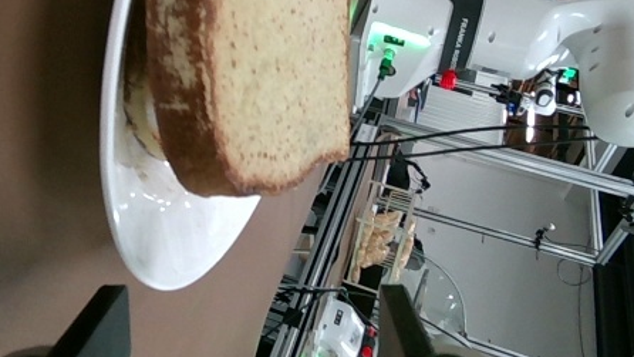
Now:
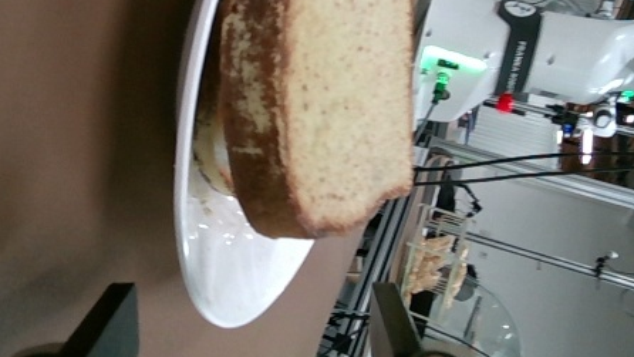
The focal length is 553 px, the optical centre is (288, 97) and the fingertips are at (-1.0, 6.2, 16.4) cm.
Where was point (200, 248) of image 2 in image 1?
[132, 210]
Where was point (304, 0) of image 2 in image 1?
out of view
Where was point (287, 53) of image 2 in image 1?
[213, 8]
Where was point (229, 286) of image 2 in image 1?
[165, 251]
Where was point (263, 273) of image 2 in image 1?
[202, 239]
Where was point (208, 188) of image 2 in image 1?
[143, 153]
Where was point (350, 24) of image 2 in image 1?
out of view
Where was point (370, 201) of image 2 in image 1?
[304, 163]
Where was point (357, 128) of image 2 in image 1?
[290, 90]
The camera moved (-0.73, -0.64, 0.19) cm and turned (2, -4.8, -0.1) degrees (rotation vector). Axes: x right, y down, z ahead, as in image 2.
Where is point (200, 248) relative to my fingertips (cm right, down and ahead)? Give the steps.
Same point in image 1: (132, 210)
Lens distortion: small
Without the rotation = (132, 210) rotated by (-2, 4.8, 0.1) degrees = (180, 228)
Shift in x = 180 - 200 = -20 px
Pixels from centre = 180 - 288 = -108 px
Depth = (focal length * move right - pixels from centre * move ahead) / shift = (553 * (-0.73) - (-108) * 0.19) / (-20) = (-403.69 - (-20.52)) / (-20) = -383.17 / (-20) = 19.2 cm
Right of the camera = (x - centre x) * depth / focal length = (200 - 288) * 19.2 / 553 = -3.1 cm
Down from the camera = (y - centre y) * depth / focal length = (248 - 97) * 19.2 / 553 = 5.2 cm
From the fingertips = (right, down, depth) - fingertips = (-3.1, 5.2, 19.2) - (-1.0, 6.2, 16.4) = (-2.1, -1.0, 2.8) cm
Between the fingers? no
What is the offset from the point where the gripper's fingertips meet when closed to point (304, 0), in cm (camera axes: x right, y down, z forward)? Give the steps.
Same point in image 1: out of view, so can't triangulate
Depth by eye ≈ 15.2 cm
Right of the camera = (x - centre x) * depth / focal length = (304 - 288) * 15.2 / 553 = 0.4 cm
Down from the camera = (y - centre y) * depth / focal length = (0 - 97) * 15.2 / 553 = -2.7 cm
From the fingertips = (right, down, depth) - fingertips = (0.4, -2.7, 15.2) - (-1.0, 6.2, 16.4) = (1.4, -8.9, -1.2) cm
Between the fingers? no
